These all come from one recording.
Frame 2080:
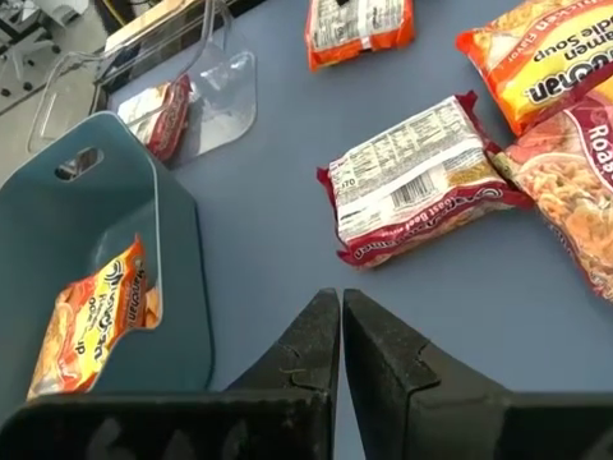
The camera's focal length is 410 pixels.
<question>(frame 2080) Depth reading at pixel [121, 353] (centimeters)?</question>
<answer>24.6cm</answer>
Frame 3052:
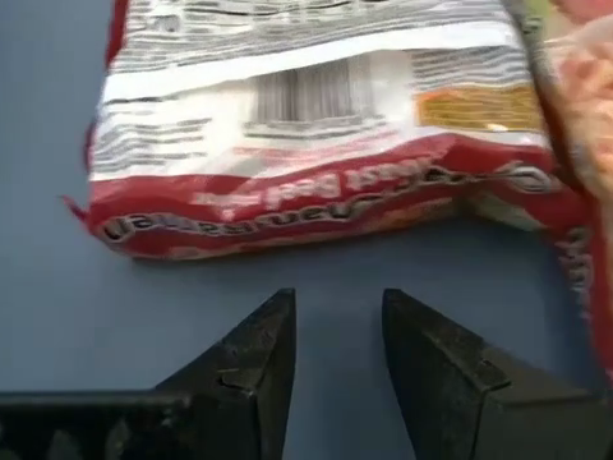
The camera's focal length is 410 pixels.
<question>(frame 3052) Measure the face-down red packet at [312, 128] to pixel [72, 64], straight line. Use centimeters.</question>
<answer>11.2cm</answer>
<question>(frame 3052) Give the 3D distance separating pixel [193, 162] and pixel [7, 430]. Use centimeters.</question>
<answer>6.7cm</answer>
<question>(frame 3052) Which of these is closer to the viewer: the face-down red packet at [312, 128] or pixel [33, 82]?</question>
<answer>The face-down red packet at [312, 128]</answer>
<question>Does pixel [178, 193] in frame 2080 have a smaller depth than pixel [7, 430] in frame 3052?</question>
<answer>Nope</answer>
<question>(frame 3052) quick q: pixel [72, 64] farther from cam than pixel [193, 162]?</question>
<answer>Yep</answer>
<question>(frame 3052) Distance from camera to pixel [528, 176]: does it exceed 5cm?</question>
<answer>Yep</answer>
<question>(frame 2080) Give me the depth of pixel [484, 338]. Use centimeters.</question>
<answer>25.8cm</answer>
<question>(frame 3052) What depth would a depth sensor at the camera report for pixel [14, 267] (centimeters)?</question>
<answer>11.9cm</answer>
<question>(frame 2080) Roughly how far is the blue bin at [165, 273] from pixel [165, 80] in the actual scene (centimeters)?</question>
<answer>37.4cm</answer>
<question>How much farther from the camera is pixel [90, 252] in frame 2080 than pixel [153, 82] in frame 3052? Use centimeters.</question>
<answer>38.2cm</answer>
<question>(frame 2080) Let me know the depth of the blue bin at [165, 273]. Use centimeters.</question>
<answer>31.4cm</answer>
